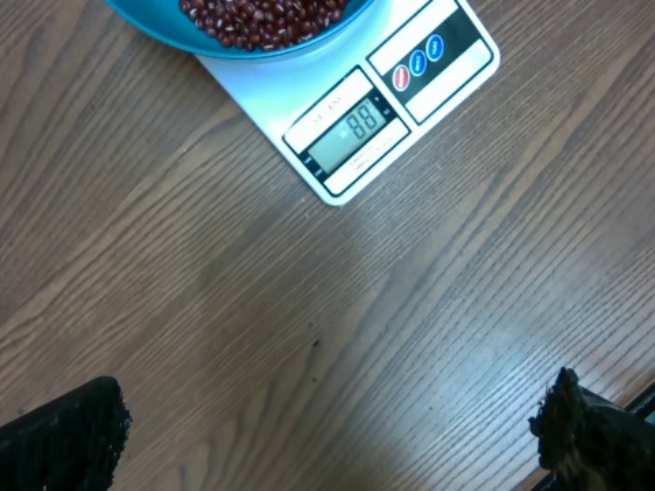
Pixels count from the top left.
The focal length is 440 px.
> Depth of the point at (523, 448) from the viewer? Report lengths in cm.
approximately 33.4 cm
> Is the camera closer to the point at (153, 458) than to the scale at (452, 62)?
no
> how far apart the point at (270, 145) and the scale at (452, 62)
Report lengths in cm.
approximately 13.2 cm
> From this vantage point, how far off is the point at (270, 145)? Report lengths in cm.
approximately 30.6 cm
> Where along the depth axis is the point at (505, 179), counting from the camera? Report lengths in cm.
approximately 31.0 cm
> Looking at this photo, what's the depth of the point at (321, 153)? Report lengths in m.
approximately 0.290 m
